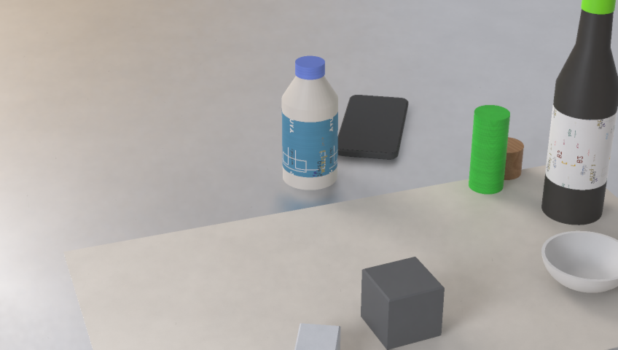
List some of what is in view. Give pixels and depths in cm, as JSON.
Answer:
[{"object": "bowl", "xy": [582, 260], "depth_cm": 106.7}, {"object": "bottle", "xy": [583, 122], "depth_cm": 107.8}]

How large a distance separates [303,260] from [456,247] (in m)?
0.147

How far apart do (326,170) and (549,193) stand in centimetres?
22.7

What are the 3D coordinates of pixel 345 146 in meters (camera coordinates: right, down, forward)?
(0.039, -0.031, 1.261)

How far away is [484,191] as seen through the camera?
1.183m

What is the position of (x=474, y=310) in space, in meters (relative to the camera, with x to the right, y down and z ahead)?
(0.144, 0.119, 1.007)

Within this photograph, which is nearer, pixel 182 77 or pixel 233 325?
pixel 233 325

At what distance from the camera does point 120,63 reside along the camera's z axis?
1.479 m

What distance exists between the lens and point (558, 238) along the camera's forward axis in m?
1.064

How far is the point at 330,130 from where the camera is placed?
117.0cm

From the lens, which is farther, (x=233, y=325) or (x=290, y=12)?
(x=290, y=12)

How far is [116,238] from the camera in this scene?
111.2cm

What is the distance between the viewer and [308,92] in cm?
115.0

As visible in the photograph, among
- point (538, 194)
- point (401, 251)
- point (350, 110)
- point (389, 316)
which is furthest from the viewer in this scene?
point (350, 110)

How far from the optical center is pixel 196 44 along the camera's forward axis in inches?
60.38

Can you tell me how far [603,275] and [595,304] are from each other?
0.043 meters

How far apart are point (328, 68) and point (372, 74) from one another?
0.192ft

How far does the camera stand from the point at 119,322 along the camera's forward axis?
3.253ft
